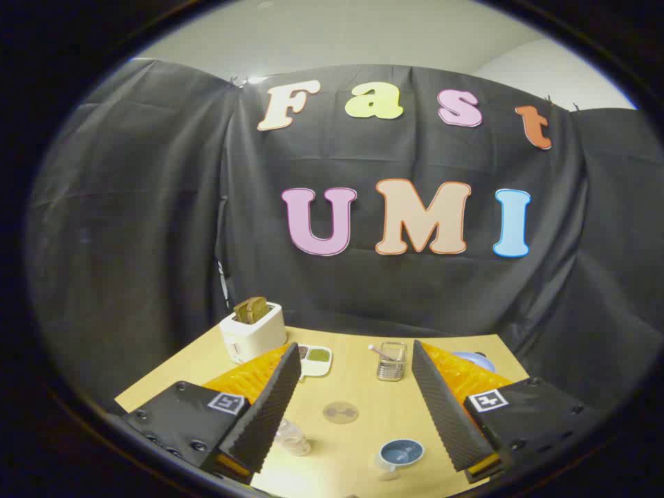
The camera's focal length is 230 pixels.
Input: Estimate depth: the white toaster. Report lengths in m.
Output: 0.536 m
Input: If you measured straight from the point at column 537, row 157 to the point at column 448, row 124 with a ruler, what would you get in m?
Output: 0.435 m
Input: distance from camera to the point at column 416, row 413 in m?
Output: 0.368 m
Input: Given the wooden table at column 357, row 386 and the point at column 252, row 404, return the one closer to the camera.
Output: the point at column 252, row 404
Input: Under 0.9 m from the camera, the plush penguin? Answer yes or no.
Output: not in frame
